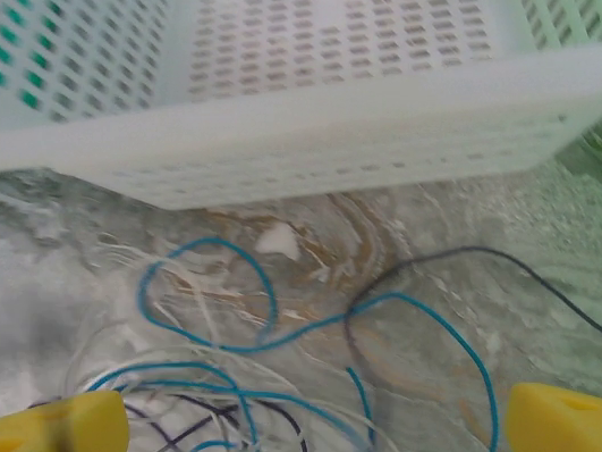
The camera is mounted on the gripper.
Looking at point 67,28 and point 564,67, the camera sits closer to point 564,67.
Going straight from point 286,133 to point 67,28 covers 0.156 m.
The depth gap between point 286,133 and the farther point 285,385 is 0.074 m.
Point 407,388 has a depth from the camera of 0.174 m.
Point 101,113 has a depth from the camera of 0.213 m.
In camera coordinates, point 565,78 has a depth of 0.100 m.
